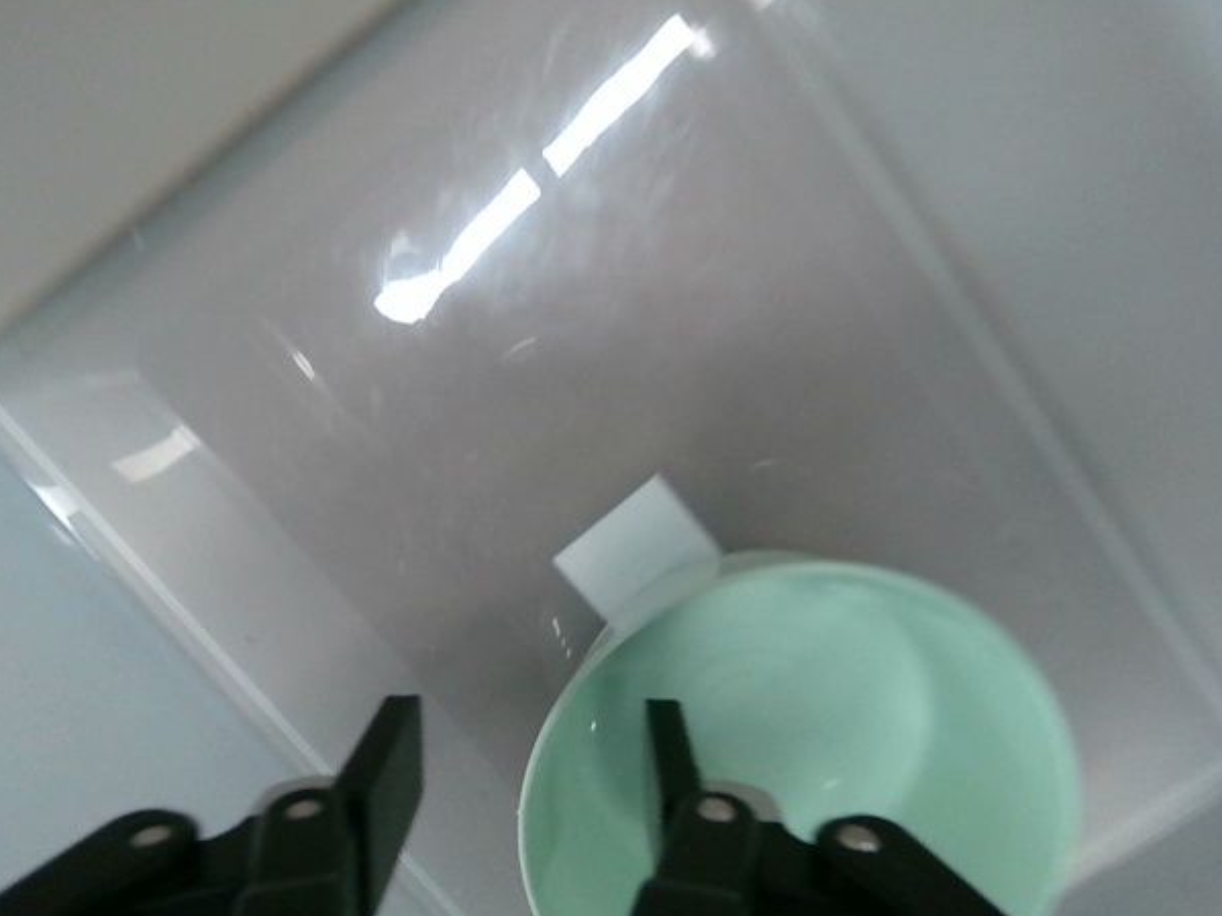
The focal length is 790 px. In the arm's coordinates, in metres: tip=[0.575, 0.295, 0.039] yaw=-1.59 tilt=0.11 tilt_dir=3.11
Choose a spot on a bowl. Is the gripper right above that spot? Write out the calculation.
Bowl: pixel (821, 739)
Spot straight below the gripper: (543, 640)
Offset right in the image ≈ 0.076 m
Offset up in the image ≈ -0.031 m
Image right, in the arm's axes = (cos(yaw), sin(yaw)) = (cos(-1.59), sin(-1.59)) = (-0.019, -1.000)
Image up, in the arm's axes = (-sin(yaw), cos(yaw)) = (1.000, -0.019)
Move = offset right * image right + offset up * image up = 0.076 * (-0.019, -1.000) + (-0.031) * (1.000, -0.019) = (-0.032, -0.075) m
Goal = tip + move = (0.575, 0.295) + (-0.032, -0.075) = (0.543, 0.220) m
Length of the move = sqrt((-0.032)^2 + (-0.075)^2) = 0.082 m
Lined up (within 0.02 m)? 0.082 >= 0.02, so no
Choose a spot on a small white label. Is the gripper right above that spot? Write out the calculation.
Small white label: pixel (631, 537)
Spot straight below the gripper: (543, 640)
Offset right in the image ≈ 0.024 m
Offset up in the image ≈ 0.028 m
Image right, in the arm's axes = (cos(yaw), sin(yaw)) = (cos(-1.59), sin(-1.59)) = (-0.019, -1.000)
Image up, in the arm's axes = (-sin(yaw), cos(yaw)) = (1.000, -0.019)
Move = offset right * image right + offset up * image up = 0.024 * (-0.019, -1.000) + 0.028 * (1.000, -0.019) = (0.028, -0.025) m
Goal = tip + move = (0.575, 0.295) + (0.028, -0.025) = (0.603, 0.270) m
Length of the move = sqrt(0.028^2 + (-0.025)^2) = 0.038 m
Lined up (within 0.02 m)? 0.038 >= 0.02, so no
